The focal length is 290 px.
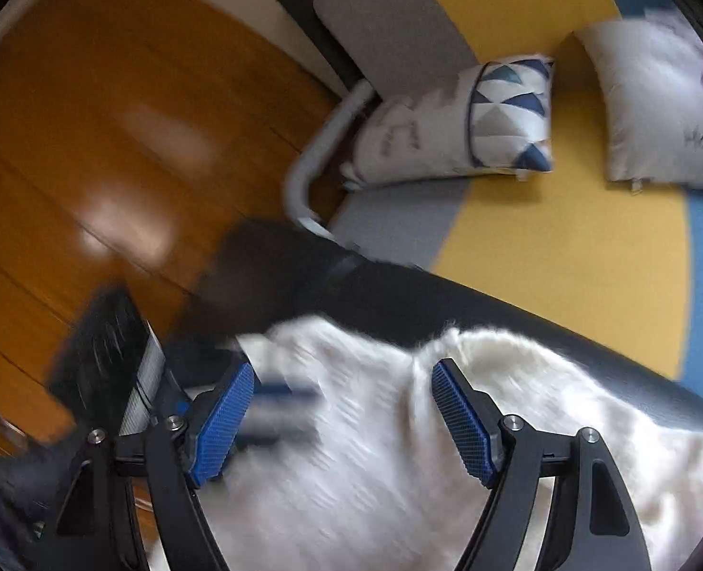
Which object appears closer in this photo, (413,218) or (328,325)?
(328,325)

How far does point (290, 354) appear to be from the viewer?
20.9 centimetres

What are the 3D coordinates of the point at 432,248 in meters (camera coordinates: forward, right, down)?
(0.473, 0.134, -0.061)

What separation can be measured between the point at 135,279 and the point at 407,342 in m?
1.143

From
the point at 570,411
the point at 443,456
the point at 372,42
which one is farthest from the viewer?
the point at 372,42

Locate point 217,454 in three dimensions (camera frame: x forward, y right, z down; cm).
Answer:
(7.4, -4.1, 5.3)

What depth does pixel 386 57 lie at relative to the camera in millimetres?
618

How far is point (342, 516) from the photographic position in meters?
0.118

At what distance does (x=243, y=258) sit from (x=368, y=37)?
0.678 m

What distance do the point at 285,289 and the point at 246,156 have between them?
0.982 metres

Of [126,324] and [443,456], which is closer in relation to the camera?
[443,456]

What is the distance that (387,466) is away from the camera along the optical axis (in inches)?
4.71

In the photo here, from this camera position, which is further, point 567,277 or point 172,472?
point 567,277

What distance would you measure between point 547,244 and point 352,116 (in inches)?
25.20

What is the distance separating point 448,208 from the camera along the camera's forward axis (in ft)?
1.584

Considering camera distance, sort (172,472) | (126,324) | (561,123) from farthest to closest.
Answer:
1. (561,123)
2. (126,324)
3. (172,472)

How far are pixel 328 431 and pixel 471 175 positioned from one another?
0.480m

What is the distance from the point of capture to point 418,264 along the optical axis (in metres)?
0.479

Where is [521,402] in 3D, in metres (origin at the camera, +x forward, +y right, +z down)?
(0.095, 0.068, 0.046)

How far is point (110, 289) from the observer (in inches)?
5.35

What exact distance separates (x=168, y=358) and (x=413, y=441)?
0.594 feet

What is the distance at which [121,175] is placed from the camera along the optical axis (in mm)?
806

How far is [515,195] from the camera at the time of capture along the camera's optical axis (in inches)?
15.15
